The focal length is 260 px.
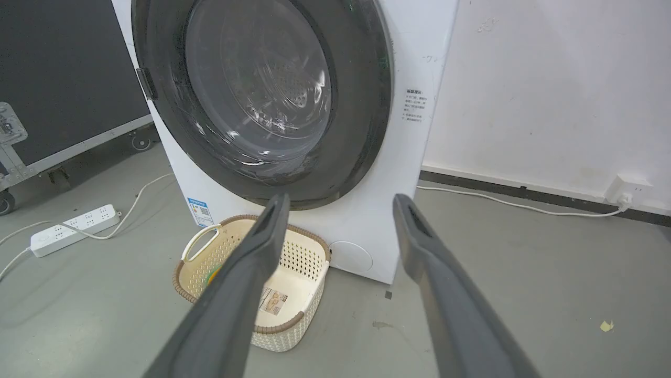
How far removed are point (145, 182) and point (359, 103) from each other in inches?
42.51

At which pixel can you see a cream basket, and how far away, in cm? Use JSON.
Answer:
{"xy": [293, 336], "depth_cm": 49.0}

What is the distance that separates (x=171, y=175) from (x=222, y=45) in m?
0.836

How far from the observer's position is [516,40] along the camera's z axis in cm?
70.9

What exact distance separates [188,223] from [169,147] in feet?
1.070

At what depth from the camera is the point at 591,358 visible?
1.677ft

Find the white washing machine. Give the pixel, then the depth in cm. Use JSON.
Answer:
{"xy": [419, 63], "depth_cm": 34.6}

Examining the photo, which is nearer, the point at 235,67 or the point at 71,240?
the point at 235,67

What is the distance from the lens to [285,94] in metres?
0.484

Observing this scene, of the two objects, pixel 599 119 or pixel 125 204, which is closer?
pixel 599 119

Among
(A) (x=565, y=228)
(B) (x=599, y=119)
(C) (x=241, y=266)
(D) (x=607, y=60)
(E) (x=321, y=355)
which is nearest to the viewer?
(C) (x=241, y=266)

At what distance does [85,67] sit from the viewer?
0.941 m

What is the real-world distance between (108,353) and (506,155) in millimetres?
1237

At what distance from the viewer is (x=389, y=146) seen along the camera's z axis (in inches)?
16.79

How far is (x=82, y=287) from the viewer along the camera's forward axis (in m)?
0.657

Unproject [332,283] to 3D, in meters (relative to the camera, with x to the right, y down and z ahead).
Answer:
(-0.005, 0.255, 0.674)

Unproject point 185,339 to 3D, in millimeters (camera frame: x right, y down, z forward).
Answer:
(-32, 33, 54)

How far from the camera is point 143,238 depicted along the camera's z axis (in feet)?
2.626

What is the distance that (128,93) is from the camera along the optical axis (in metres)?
1.112
